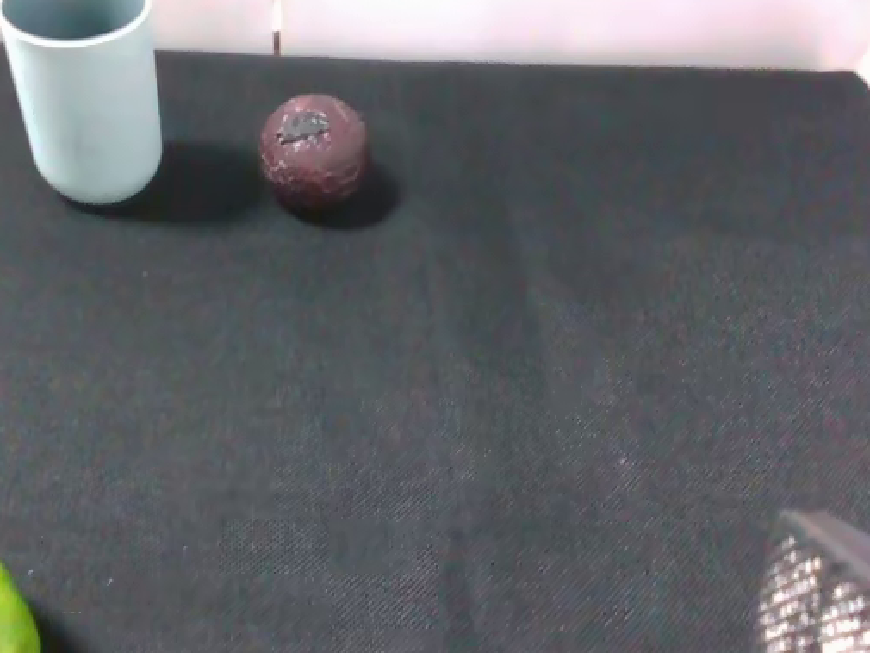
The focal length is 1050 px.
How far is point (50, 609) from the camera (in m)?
0.399
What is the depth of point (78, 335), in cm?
49.0
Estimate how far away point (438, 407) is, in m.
0.470
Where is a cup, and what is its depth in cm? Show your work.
Location: (85, 80)
Edges: (16, 91), (155, 79)
Apparent size = √((155 - 16)² + (91 - 79)²) = 140 px
True size ≈ 6.6 cm
Depth = focal length · true size / apparent size = 1050 · 6.6 / 140 = 49.5 cm
